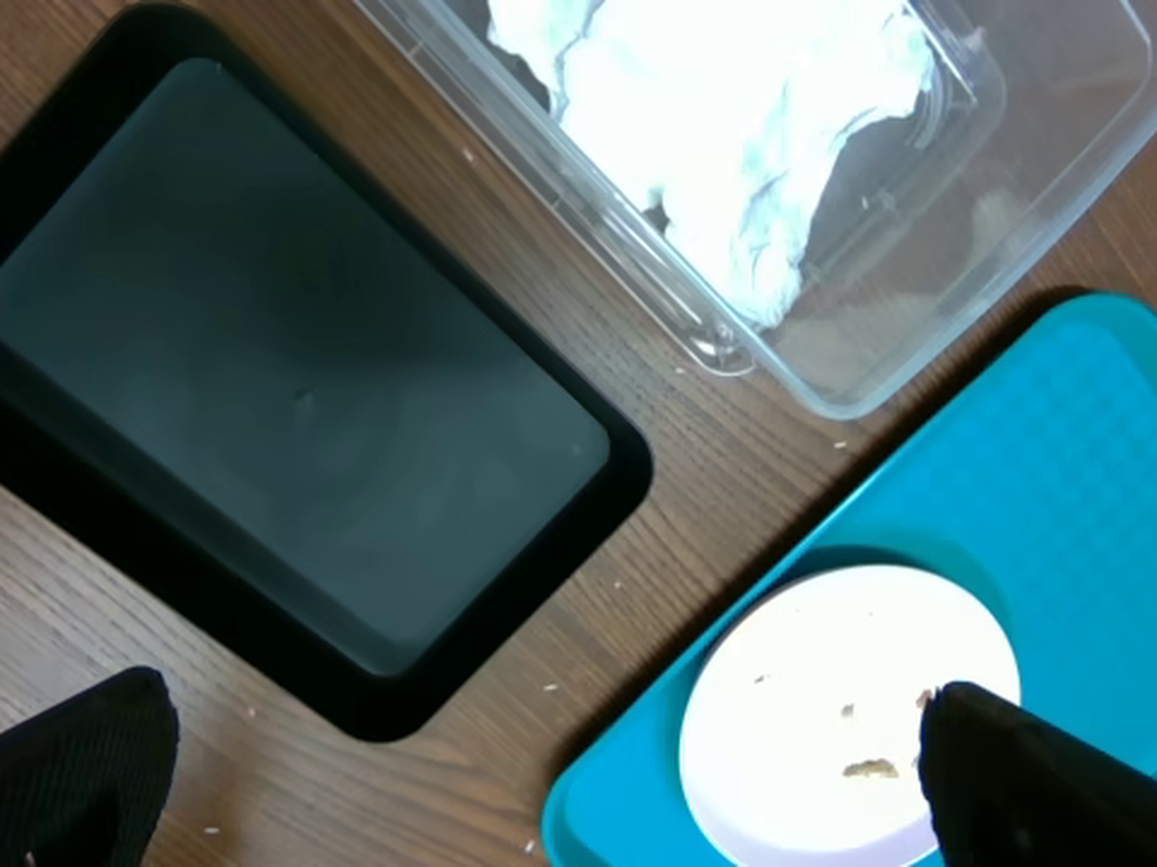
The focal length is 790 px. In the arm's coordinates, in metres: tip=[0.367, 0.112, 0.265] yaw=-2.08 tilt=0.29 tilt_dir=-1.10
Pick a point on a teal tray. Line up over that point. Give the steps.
Teal tray: pixel (1076, 492)
Where the gripper would land: (453, 388)
Offset right in the image ≈ 0.329 m
Offset up in the image ≈ -0.060 m
Image right, in the arm's axes = (cos(yaw), sin(yaw)) = (cos(-2.08), sin(-2.08)) = (-0.487, -0.873)
Image up, in the arm's axes = (-sin(yaw), cos(yaw)) = (0.873, -0.487)
Move = offset right × image right + offset up × image up = 0.329 × (-0.487, -0.873) + (-0.060) × (0.873, -0.487) = (-0.213, -0.258) m
New position = tip + move = (0.367, 0.112) + (-0.213, -0.258) = (0.154, -0.146) m
Distance to move = √((-0.213)² + (-0.258)²) = 0.335 m
Lined up to begin with (within 0.02 m)? 0.335 ≥ 0.02, so no
